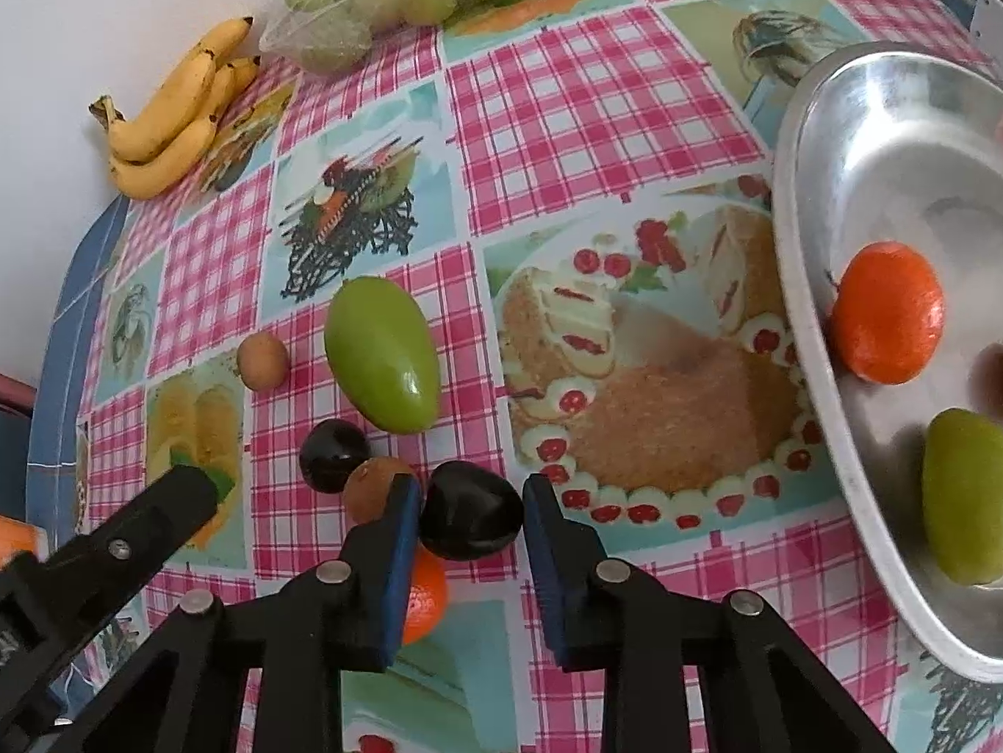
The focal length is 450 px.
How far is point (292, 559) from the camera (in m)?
0.163
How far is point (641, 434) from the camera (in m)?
0.125
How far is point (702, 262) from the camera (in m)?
0.129
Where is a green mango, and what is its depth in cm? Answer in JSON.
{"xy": [380, 348], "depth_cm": 13.5}
